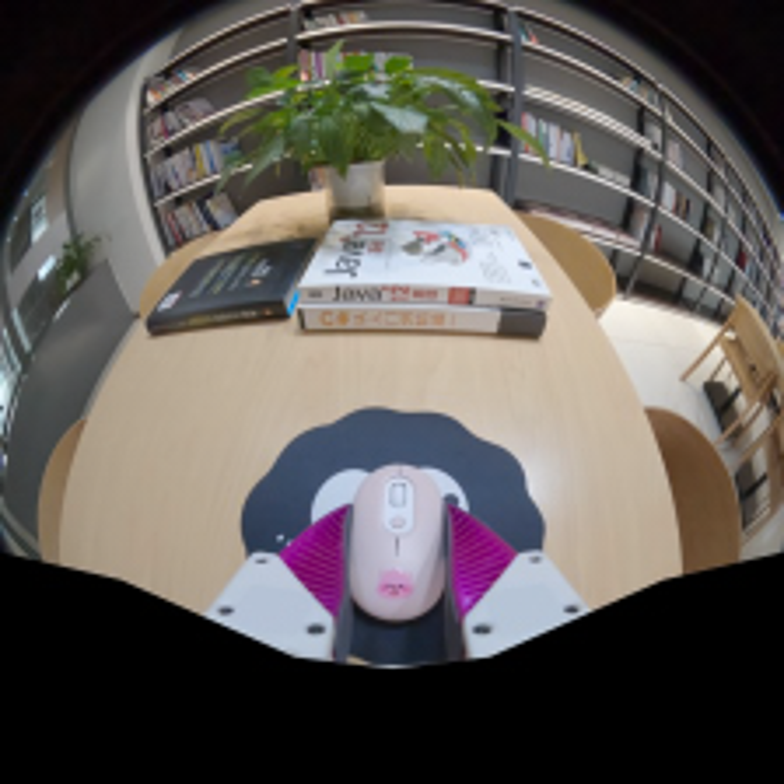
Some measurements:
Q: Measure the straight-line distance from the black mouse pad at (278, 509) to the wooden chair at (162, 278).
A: The distance is about 0.713 metres.
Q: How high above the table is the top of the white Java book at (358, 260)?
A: Its top is 0.054 metres up.
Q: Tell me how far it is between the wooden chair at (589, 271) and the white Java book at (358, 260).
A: Best guess: 0.539 metres.
